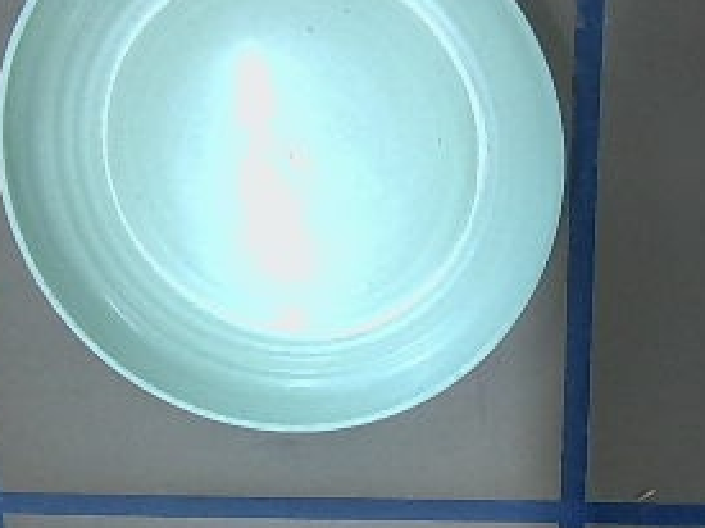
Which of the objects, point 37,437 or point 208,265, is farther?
point 37,437

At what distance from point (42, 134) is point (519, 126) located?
167mm

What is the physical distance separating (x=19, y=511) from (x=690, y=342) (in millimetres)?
280

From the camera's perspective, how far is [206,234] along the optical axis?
17.71 inches

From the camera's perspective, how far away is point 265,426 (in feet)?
1.473

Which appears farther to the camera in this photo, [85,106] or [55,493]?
[55,493]

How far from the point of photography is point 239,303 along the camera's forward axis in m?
0.455

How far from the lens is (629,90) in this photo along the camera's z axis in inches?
16.59

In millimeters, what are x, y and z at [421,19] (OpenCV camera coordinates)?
(24, -84, 416)

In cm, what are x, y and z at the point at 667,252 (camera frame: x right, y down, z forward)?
(11.6, -0.4, 43.6)

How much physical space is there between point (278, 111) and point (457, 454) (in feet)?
0.495

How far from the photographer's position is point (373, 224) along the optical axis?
0.440m

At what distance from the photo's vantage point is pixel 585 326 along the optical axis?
449 mm

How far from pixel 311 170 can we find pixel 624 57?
11.8 centimetres

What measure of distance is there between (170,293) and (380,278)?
3.09 inches

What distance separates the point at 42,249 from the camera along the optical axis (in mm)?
442

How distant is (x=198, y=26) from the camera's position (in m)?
0.428

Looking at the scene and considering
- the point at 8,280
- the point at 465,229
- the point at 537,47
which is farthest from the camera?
the point at 8,280

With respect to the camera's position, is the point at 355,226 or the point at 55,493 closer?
the point at 355,226

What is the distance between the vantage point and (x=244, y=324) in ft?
1.496

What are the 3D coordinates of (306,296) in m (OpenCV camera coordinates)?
(-0.017, 0.012, 0.451)

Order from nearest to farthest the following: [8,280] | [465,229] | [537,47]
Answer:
[537,47] → [465,229] → [8,280]

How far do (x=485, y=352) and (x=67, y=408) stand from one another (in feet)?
0.563
